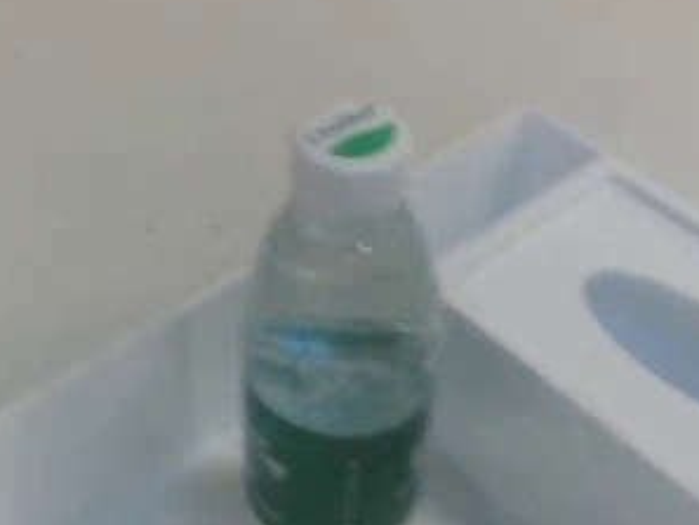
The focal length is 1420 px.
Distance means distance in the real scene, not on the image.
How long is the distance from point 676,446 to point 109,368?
0.602ft

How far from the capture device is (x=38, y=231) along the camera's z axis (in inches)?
24.14

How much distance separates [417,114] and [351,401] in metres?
0.303

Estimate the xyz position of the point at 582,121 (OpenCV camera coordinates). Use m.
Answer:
(0.111, -0.067, 0.699)

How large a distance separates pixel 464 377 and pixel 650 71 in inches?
11.31

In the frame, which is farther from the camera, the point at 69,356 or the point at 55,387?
the point at 69,356

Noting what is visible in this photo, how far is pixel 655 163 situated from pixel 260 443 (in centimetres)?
31.1

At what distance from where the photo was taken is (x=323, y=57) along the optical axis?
0.721 meters

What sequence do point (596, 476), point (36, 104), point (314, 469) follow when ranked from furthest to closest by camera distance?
1. point (36, 104)
2. point (596, 476)
3. point (314, 469)

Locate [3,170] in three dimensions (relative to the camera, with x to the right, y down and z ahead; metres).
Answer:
(-0.157, -0.042, 0.641)

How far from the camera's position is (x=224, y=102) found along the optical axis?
2.259ft

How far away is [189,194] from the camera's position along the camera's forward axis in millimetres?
639

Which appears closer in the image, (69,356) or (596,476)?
(596,476)

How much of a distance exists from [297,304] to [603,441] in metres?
0.120

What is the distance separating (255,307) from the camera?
0.419 m

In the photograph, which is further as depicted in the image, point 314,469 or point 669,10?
point 669,10

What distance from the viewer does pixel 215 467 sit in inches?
20.67

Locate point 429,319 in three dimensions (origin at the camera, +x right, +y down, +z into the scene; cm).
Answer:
(2.3, 1.6, 41.6)

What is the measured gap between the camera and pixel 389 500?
451mm

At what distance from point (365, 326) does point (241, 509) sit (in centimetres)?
13.7

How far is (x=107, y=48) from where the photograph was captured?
2.344 feet

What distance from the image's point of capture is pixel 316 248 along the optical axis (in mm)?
396

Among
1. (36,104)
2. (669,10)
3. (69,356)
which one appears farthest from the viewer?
(669,10)
